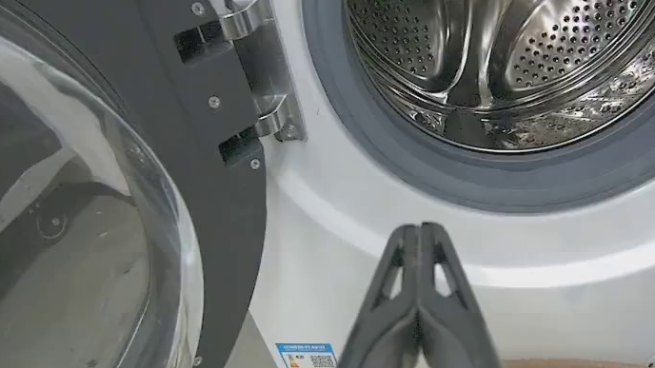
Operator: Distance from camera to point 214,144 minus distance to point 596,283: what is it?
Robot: -6.3 centimeters
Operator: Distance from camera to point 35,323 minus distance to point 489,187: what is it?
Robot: -9.9 centimeters
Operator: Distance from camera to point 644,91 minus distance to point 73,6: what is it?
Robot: 11.6 centimeters
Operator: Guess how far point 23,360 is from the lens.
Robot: 35.2 centimeters
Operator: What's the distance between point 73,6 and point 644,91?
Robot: 45.9 centimeters
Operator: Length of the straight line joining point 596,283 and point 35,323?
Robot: 48.5 centimeters
